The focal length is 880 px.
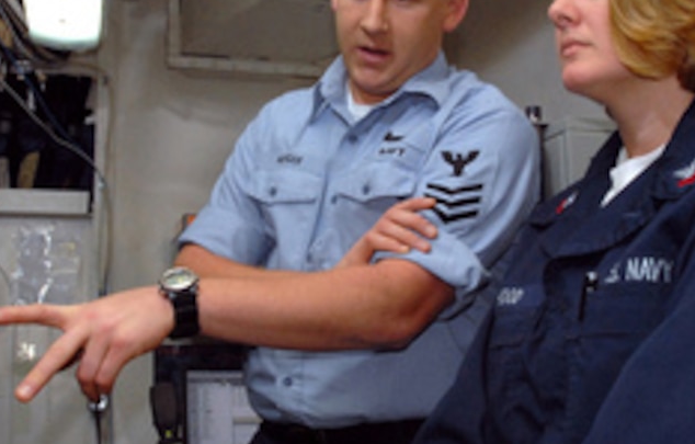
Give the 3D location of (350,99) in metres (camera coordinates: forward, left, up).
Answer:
(1.63, 0.00, 0.22)

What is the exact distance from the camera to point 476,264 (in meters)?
1.22

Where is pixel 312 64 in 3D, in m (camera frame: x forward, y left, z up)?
(4.09, 0.16, 0.72)

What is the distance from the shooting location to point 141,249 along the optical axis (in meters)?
3.74

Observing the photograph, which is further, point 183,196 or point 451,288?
point 183,196

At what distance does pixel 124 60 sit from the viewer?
3.89 m

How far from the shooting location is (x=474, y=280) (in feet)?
4.02

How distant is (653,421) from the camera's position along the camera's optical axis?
0.79m

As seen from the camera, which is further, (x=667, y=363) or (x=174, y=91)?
(x=174, y=91)

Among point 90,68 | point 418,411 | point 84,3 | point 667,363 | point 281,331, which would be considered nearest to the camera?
point 667,363

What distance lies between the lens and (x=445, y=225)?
1.32m

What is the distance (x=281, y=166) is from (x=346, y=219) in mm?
194

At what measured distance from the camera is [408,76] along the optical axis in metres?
1.56

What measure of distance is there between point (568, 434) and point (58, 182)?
10.1ft

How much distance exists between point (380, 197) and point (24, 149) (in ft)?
8.46

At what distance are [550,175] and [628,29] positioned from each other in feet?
2.66

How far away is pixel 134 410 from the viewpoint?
11.7ft

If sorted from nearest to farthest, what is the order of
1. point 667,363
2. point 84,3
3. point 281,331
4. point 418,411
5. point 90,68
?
point 667,363 < point 281,331 < point 418,411 < point 84,3 < point 90,68

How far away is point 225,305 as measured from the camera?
1038mm

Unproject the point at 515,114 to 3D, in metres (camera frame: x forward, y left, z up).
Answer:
(1.46, -0.27, 0.17)

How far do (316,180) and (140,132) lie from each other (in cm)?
248

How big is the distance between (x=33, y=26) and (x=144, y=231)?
1017 millimetres

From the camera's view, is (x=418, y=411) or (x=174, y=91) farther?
(x=174, y=91)
